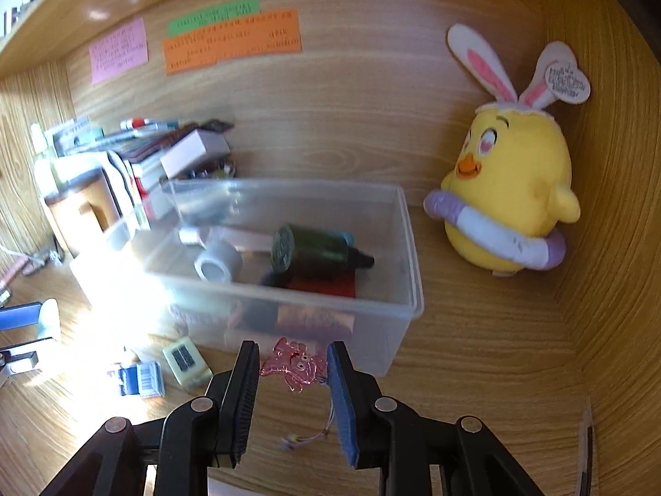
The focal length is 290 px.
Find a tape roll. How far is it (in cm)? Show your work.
Position in the image: (219, 260)
Edges: (200, 253), (238, 273)
Size in pixels = √((238 - 200)² + (273 - 253)²) = 43 px
True size ≈ 3.9 cm
Depth = focal length · true size / size in pixels = 290 · 3.9 / 43 = 26.3 cm
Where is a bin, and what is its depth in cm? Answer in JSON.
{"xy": [407, 251], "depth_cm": 17.4}
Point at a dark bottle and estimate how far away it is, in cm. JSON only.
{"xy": [314, 251], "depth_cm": 22.0}
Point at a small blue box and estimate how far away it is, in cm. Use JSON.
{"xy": [140, 378], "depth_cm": 18.4}
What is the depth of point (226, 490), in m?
0.132
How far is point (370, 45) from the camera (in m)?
0.245
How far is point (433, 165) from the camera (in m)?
0.321
